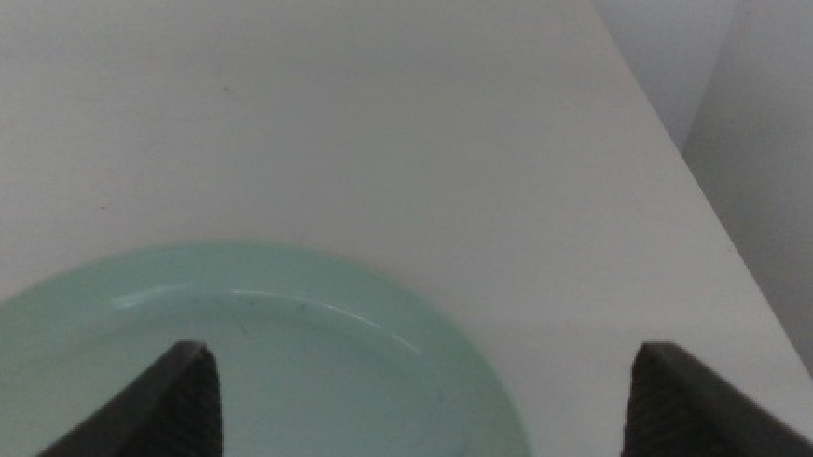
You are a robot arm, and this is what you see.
Looking down from my wrist, is the pale mint green bowl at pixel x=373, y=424 off to my left? Write 1 for yes and 0 for no.
=> 1
I need the approach-axis distance from the fingertips to the pale mint green bowl. I need it in inches. Round it. Write numbers in words.
=> five inches
Before grasping, in my camera's picture, do I need to go up or down to point straight at the pale mint green bowl?
=> down
